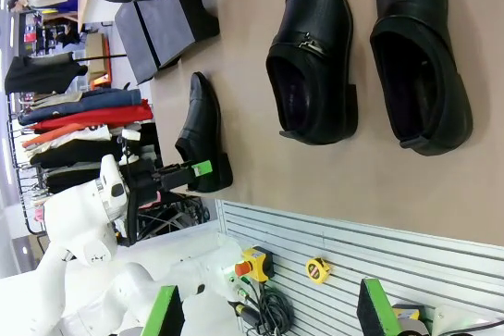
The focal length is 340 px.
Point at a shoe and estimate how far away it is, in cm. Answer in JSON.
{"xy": [311, 48], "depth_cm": 37.6}
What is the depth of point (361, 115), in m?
0.429
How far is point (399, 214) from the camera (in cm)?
41.4
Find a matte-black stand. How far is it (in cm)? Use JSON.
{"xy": [158, 29], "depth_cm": 71.5}
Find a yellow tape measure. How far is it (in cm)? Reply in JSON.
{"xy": [316, 267], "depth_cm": 76.0}
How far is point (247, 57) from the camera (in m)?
0.599
